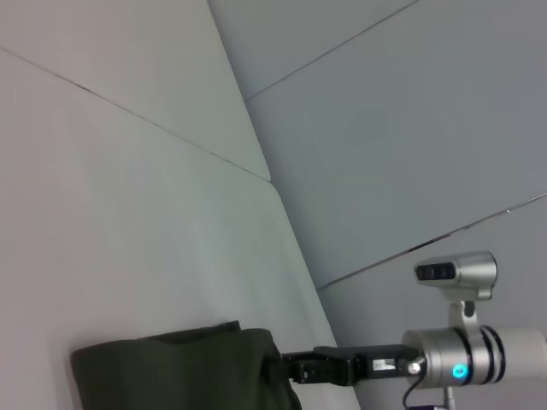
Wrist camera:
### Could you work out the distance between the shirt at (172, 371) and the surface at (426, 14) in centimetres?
73.6 cm

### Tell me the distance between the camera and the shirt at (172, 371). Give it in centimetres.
39.9 cm

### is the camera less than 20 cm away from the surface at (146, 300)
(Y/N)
N

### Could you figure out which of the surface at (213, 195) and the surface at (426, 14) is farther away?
the surface at (426, 14)

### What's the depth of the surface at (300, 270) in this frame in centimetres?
84.0 cm

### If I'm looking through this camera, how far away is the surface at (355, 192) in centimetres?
89.1 cm

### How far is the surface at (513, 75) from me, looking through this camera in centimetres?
81.3 cm

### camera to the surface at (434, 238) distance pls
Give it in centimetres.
83.3 cm

